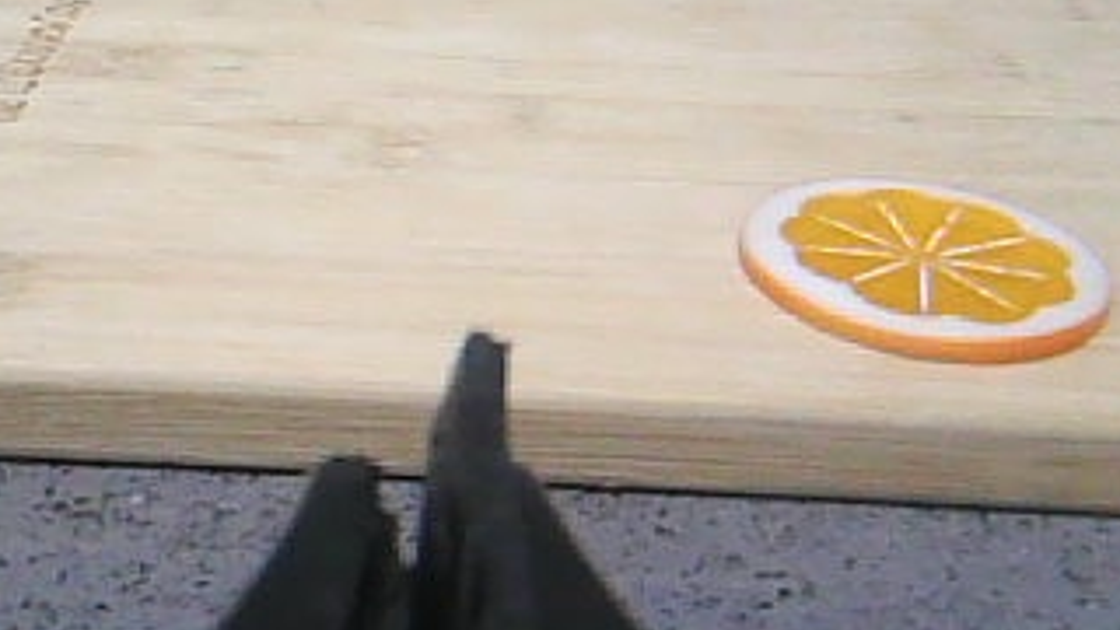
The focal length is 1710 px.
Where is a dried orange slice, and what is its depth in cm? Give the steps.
Position in the image: (901, 264)
Edge pixels: (744, 240), (1106, 300)
Apparent size = √((1106 − 744)² + (300 − 240)²) = 367 px
Real size ≈ 5.7 cm
Distance from the camera = focal length × real size / apparent size = 1710 × 5.7 / 367 = 26.6 cm
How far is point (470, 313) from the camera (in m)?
0.271
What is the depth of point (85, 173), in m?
0.310
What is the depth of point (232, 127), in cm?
33.0
